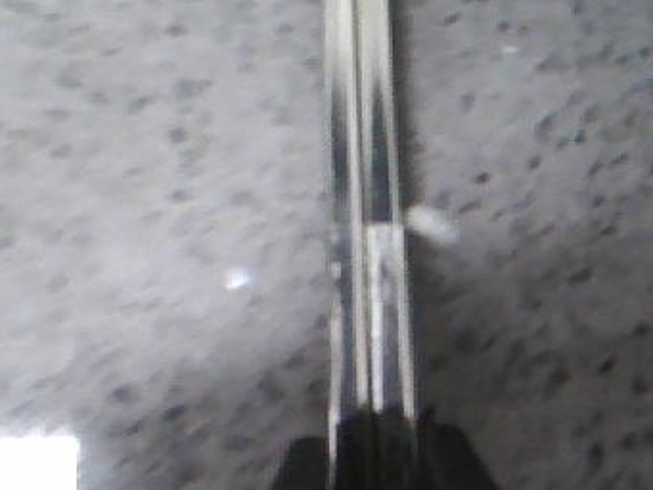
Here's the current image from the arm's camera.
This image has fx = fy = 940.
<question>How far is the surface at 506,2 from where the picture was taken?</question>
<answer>12.6 cm</answer>
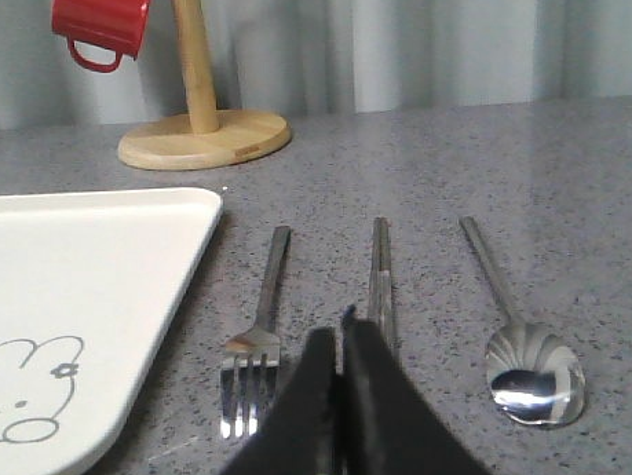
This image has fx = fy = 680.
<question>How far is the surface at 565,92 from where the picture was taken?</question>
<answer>66.5 cm</answer>
